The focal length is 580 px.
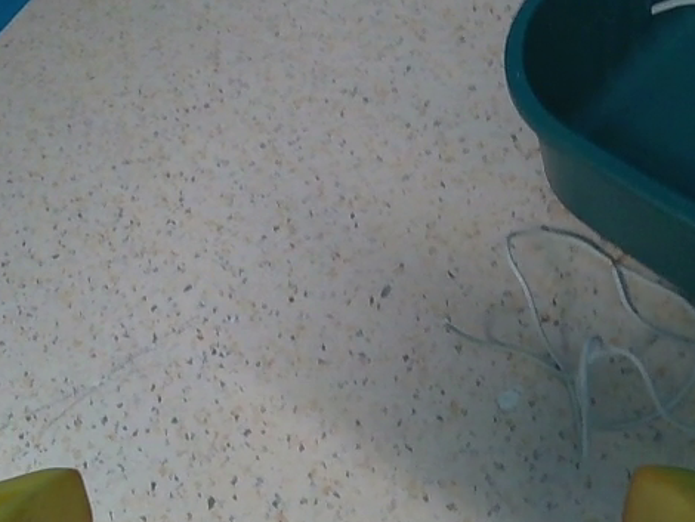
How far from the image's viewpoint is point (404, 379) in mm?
213

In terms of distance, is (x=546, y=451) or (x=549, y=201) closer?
(x=546, y=451)

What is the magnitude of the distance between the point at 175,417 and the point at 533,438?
0.463 feet

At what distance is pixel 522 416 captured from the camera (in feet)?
0.64

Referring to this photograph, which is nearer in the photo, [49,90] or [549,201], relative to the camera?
[549,201]

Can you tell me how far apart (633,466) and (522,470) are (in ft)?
0.11

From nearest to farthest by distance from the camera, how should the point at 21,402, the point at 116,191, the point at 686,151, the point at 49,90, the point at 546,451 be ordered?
the point at 546,451 < the point at 686,151 < the point at 21,402 < the point at 116,191 < the point at 49,90

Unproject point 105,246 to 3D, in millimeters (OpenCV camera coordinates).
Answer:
(-124, -7, 296)

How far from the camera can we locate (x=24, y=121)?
1.226 ft

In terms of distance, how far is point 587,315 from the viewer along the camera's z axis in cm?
20.3

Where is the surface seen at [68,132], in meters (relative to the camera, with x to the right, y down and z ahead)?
(-0.170, -0.078, 0.353)

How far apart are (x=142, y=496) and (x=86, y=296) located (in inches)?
4.24

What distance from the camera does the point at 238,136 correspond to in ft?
0.99

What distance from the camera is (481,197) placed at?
239mm

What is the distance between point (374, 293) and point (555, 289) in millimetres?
69

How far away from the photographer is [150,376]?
250 millimetres

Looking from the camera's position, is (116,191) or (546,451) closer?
(546,451)

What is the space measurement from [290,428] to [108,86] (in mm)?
256

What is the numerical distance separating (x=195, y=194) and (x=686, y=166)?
216mm

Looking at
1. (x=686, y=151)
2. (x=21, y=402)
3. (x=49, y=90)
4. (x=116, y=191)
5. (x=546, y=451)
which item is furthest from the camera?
(x=49, y=90)

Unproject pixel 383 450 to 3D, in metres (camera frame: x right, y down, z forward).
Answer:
(0.013, 0.067, 0.204)

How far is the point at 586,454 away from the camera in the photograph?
182 mm

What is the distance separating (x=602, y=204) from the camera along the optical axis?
7.09 inches
